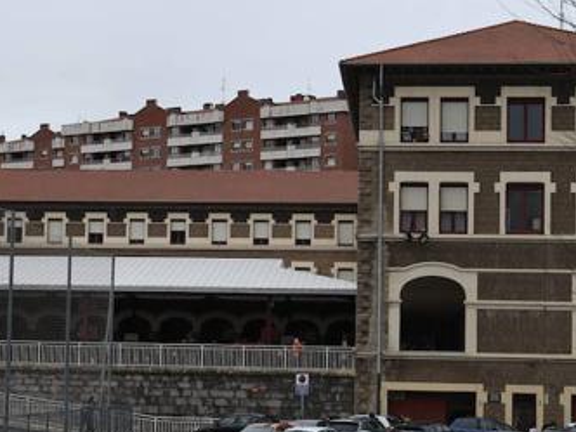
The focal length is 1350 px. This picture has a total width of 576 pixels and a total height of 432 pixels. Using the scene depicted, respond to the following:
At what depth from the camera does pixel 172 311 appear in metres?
74.0

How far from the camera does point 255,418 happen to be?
167 feet

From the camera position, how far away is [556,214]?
171 ft

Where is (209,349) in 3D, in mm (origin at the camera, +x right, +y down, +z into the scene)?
(-3426, 5807, 58275)

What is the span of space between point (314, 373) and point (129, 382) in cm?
820

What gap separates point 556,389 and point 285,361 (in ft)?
39.6

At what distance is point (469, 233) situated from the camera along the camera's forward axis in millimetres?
52343

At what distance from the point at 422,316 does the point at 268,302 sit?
33.4ft

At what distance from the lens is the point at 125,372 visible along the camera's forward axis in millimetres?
57934

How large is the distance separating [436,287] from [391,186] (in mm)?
5677

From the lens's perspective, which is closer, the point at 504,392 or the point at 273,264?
the point at 504,392

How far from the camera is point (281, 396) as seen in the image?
189 feet

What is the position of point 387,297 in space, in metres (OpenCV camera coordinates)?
(3.86, 3.16, 52.37)

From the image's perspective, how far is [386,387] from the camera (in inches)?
2057

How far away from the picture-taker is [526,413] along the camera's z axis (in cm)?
5184

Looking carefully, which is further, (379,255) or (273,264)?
(273,264)

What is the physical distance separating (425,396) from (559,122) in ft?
38.4

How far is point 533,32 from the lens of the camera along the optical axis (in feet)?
181

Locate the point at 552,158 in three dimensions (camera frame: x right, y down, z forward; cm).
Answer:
(1009, -218, 5223)

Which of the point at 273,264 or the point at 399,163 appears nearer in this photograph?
the point at 399,163

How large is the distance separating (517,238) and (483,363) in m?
4.96
